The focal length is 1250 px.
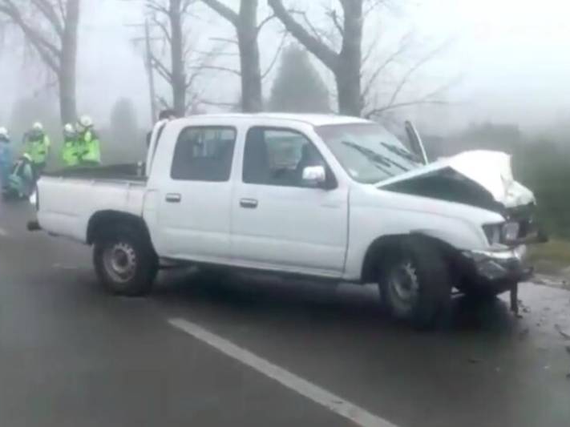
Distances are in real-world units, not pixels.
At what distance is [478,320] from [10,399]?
4.30 metres

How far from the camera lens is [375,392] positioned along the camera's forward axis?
26.8 feet

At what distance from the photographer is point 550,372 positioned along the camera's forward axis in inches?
345

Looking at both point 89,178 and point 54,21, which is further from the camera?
point 54,21

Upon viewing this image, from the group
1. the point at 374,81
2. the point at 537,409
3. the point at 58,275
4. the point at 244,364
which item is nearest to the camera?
the point at 537,409

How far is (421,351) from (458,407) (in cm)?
172

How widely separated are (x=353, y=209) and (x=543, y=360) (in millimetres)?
2135

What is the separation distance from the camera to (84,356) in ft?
31.3

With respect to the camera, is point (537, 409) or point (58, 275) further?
point (58, 275)

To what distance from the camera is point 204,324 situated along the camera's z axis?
424 inches

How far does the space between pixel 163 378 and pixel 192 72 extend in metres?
23.8

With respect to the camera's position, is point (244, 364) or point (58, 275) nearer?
point (244, 364)

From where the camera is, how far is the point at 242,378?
8.68 metres

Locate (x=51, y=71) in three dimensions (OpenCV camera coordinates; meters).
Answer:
(-9.11, -5.54, 48.99)

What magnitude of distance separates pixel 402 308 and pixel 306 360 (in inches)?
55.3

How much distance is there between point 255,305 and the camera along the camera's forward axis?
461 inches

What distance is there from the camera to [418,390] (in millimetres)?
8221

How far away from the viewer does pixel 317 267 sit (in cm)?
1065

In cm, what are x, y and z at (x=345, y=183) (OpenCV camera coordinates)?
(51, -25, 1049)

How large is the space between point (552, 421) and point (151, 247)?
5.36m

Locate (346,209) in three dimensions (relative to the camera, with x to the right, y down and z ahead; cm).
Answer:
(51, -3, 1042)

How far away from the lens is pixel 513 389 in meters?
8.23

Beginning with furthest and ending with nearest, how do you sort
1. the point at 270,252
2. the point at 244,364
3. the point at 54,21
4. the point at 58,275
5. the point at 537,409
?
the point at 54,21 → the point at 58,275 → the point at 270,252 → the point at 244,364 → the point at 537,409
